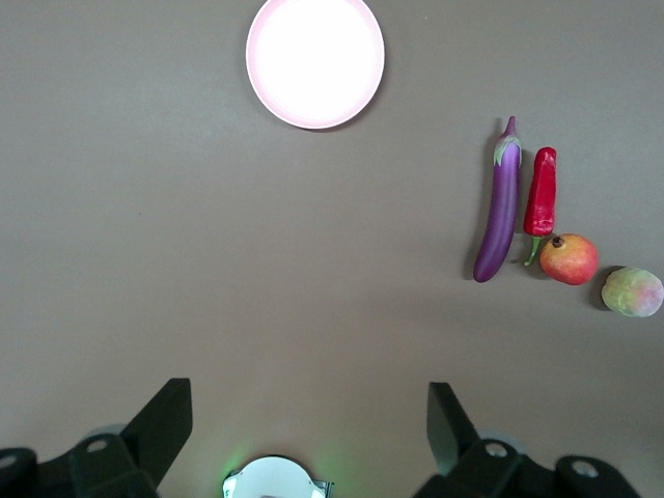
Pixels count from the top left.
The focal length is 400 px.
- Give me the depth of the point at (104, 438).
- 109 millimeters
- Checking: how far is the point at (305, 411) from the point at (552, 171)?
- 556 millimeters
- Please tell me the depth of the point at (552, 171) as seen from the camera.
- 582 millimeters
